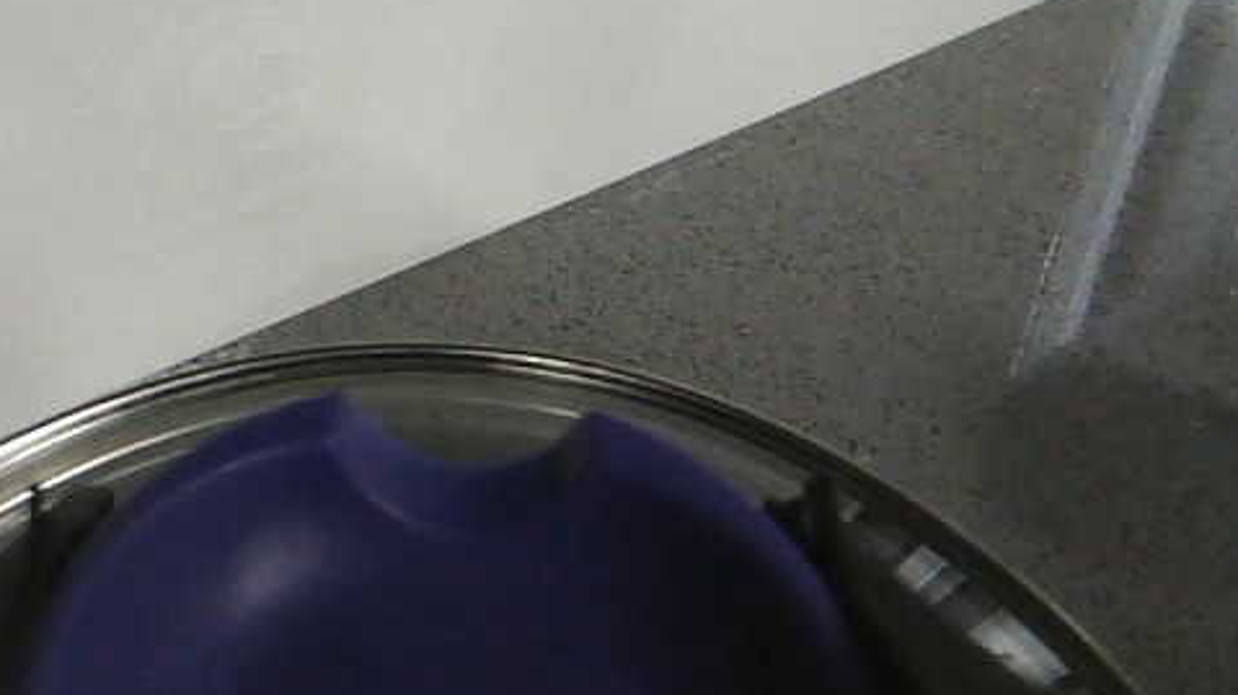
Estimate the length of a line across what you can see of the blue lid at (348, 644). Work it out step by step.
Real size ≈ 5.1 cm
Edge pixels: (42, 644), (849, 644)
Size in the image = 849 - 42 = 807 px
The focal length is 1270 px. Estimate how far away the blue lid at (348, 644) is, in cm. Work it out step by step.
Distance from the camera = focal length · real size / size in the image = 1270 · 5.1 / 807 = 8.0 cm
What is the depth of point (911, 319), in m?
0.438
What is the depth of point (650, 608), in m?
0.086
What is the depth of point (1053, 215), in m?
0.487
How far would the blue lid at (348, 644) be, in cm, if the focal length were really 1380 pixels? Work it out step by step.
Distance from the camera = focal length · real size / size in the image = 1380 · 5.1 / 807 = 8.7 cm
